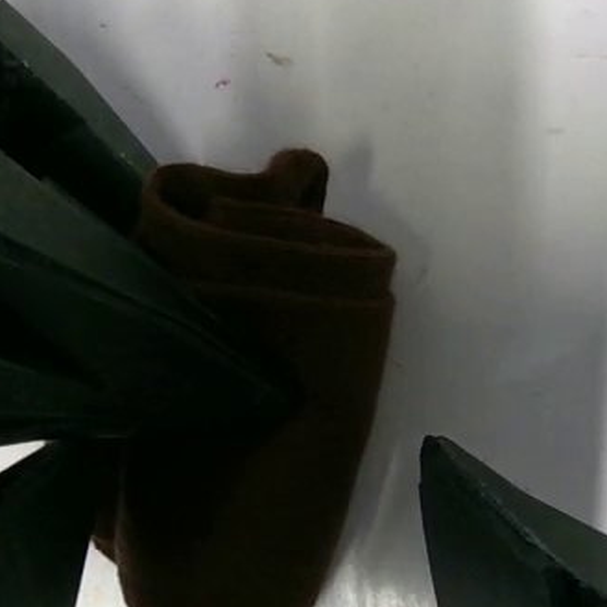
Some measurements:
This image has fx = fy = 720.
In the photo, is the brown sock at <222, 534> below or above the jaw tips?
Below.
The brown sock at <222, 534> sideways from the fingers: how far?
Left by 0.6 centimeters.
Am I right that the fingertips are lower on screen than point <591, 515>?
No.
